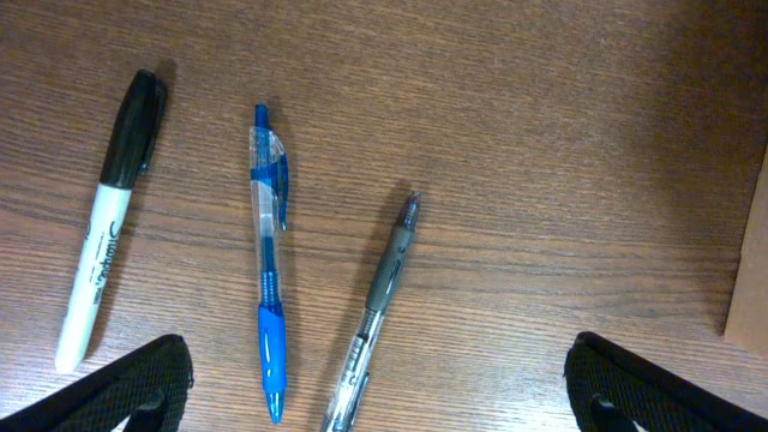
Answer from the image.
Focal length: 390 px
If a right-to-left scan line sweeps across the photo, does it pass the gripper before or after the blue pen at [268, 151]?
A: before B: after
A
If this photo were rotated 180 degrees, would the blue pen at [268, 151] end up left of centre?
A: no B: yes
A
